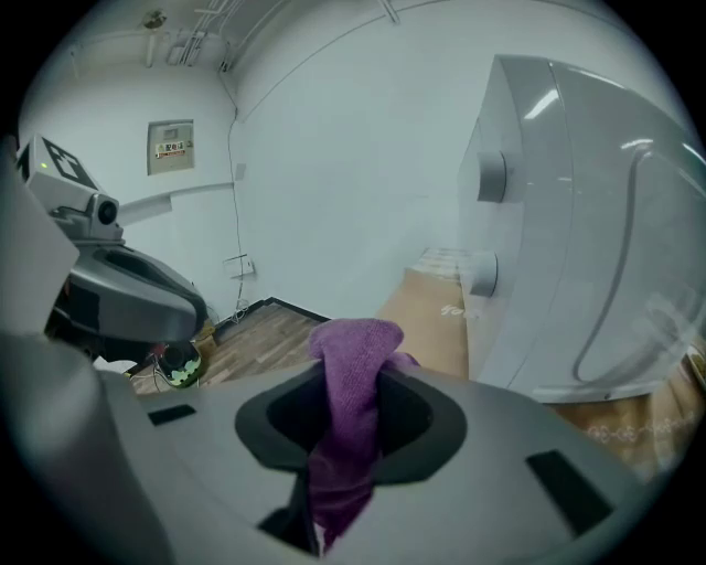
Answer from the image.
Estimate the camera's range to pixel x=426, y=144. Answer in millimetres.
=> Approximately 586 millimetres
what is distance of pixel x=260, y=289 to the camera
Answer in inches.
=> Approximately 71.4 inches
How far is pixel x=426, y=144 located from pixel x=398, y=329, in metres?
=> Approximately 0.856 metres
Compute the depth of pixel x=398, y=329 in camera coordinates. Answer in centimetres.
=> Approximately 10.5 centimetres
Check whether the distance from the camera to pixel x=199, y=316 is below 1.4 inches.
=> No
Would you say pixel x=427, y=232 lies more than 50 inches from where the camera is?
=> No
